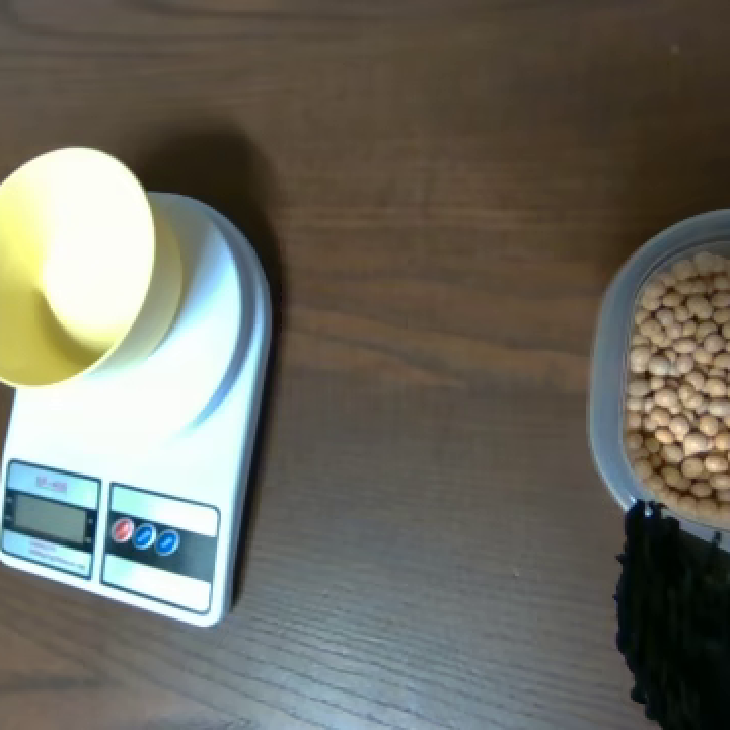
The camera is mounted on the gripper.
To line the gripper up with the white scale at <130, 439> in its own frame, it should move 7.5 cm left and 10.9 cm down.
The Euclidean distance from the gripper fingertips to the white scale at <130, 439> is 26.1 cm.
